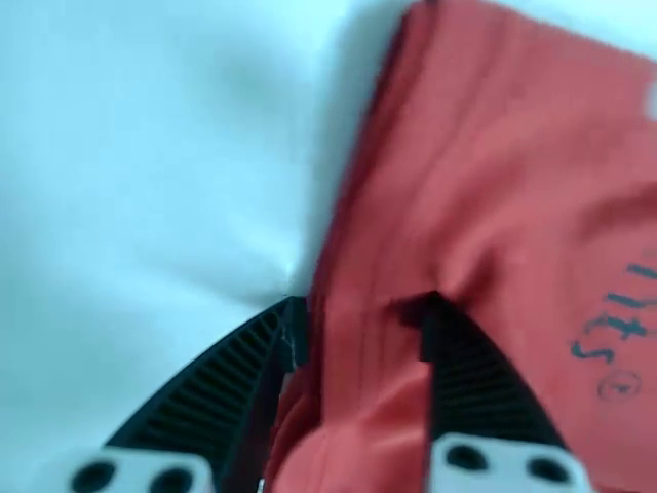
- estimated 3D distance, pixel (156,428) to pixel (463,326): 7.1 cm.
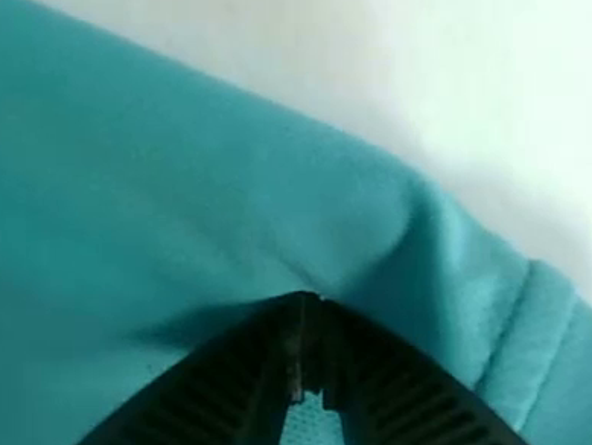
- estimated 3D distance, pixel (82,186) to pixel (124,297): 2.1 cm.
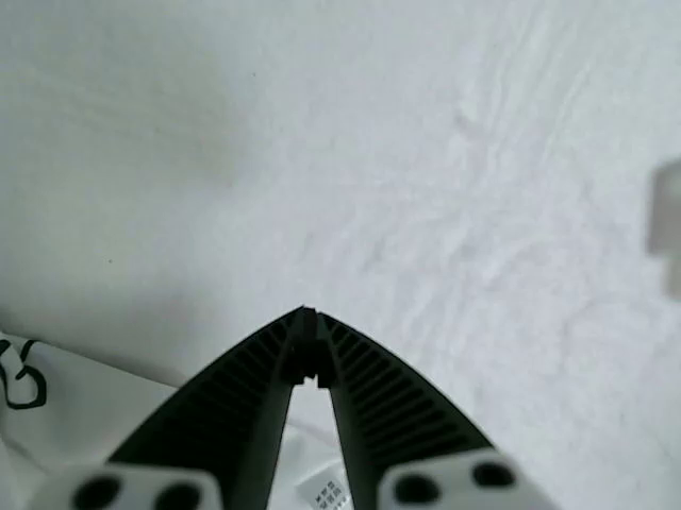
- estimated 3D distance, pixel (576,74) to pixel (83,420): 20.9 cm.
